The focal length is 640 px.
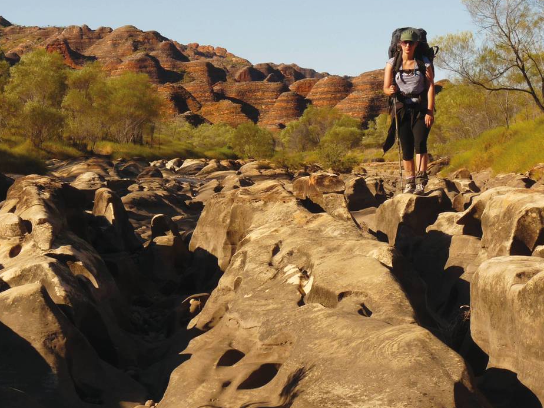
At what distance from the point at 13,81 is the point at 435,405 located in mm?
65075

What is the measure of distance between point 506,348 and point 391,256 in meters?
2.04

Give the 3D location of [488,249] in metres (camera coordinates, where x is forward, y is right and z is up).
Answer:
(8.92, 3.01, -0.63)

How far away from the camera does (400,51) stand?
9.44 meters

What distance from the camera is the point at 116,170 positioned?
39.7m

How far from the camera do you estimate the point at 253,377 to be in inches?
241

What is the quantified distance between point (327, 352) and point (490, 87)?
33.4m

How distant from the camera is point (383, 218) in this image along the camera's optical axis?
1208 centimetres

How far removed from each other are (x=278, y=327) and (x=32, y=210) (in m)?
6.01

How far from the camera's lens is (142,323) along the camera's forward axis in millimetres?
10226

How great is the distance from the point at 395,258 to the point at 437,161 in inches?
1264

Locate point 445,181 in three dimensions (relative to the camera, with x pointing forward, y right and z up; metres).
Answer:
(18.38, 4.97, 0.66)

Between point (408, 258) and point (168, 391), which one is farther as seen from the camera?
point (408, 258)

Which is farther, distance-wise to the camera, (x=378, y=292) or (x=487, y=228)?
(x=487, y=228)

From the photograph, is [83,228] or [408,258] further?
[83,228]

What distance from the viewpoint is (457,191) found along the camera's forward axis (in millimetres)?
18354

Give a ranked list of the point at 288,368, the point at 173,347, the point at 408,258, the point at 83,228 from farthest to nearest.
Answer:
the point at 83,228
the point at 408,258
the point at 173,347
the point at 288,368

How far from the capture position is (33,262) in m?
8.36

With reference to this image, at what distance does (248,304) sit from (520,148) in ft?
66.5

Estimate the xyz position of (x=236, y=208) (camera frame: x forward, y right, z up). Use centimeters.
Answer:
(1196, -66, -8)

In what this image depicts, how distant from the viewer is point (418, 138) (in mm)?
9820

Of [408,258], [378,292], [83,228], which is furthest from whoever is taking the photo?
[83,228]

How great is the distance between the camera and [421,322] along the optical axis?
20.8 feet
